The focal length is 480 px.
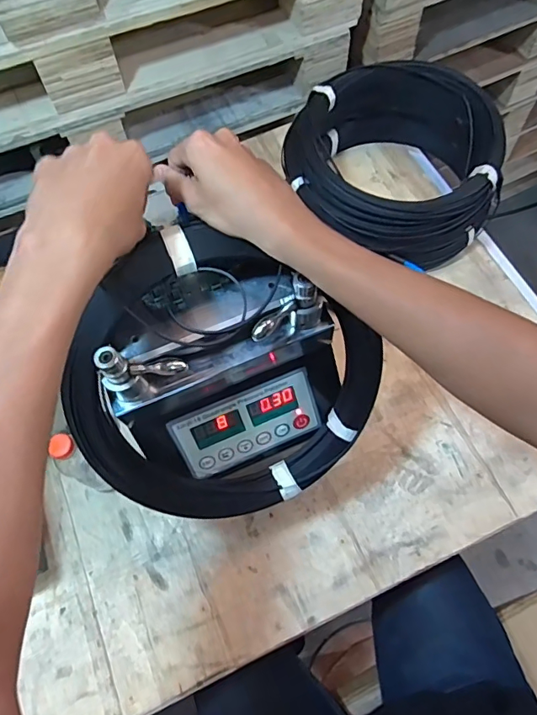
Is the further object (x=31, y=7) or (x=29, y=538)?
(x=31, y=7)

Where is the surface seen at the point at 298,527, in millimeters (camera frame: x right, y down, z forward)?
(38, 215, 608)

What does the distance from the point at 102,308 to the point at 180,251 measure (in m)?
0.08

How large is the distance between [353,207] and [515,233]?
127.0cm

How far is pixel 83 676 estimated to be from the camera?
0.55 metres

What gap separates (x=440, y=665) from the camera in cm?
57.1

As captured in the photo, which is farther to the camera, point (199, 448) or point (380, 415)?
point (380, 415)

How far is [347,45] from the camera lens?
91.6 cm

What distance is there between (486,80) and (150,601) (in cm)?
137.5

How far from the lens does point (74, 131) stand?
84.3 centimetres

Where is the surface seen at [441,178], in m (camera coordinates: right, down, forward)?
(0.308, -0.318, 0.856)

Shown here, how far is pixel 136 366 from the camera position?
40.4cm

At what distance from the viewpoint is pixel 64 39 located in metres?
0.72

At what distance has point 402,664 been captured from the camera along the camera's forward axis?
58.4 centimetres

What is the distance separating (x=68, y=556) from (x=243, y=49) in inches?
34.10

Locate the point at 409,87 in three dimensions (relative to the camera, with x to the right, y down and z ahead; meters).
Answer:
(0.224, -0.431, 0.766)

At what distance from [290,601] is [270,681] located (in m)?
0.09

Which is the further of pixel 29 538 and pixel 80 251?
pixel 80 251

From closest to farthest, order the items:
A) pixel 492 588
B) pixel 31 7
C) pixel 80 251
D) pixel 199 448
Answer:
pixel 80 251 → pixel 199 448 → pixel 31 7 → pixel 492 588

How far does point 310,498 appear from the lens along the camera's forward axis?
0.62 metres

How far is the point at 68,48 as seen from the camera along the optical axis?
729 mm

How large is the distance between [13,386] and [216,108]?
0.89 m

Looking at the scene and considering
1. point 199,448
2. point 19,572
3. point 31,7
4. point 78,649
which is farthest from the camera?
point 31,7
